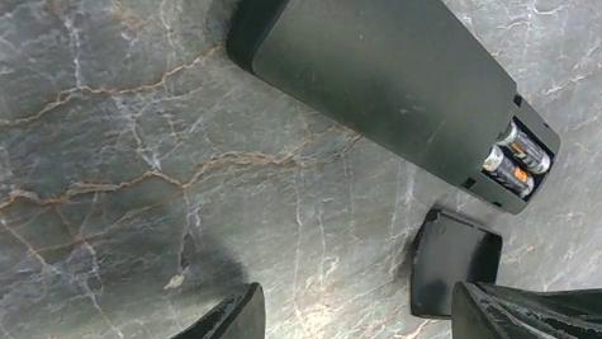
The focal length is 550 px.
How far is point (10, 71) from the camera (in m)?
0.089
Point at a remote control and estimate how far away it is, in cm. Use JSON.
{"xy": [375, 59], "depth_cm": 12.3}
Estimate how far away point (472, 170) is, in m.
0.177
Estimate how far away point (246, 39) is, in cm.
10.5
